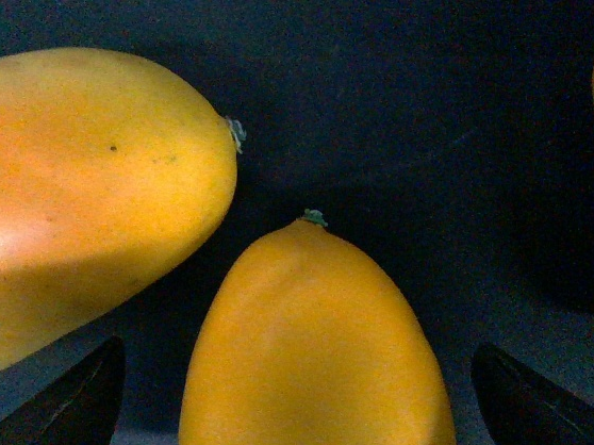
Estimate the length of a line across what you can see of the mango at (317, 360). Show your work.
Real size ≈ 4.8 cm
Opposite edges: (191, 360), (436, 360)
Size in pixels = 436 - 191 = 245 px
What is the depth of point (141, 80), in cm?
8.3
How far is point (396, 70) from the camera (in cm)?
12.4
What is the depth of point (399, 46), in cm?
12.5
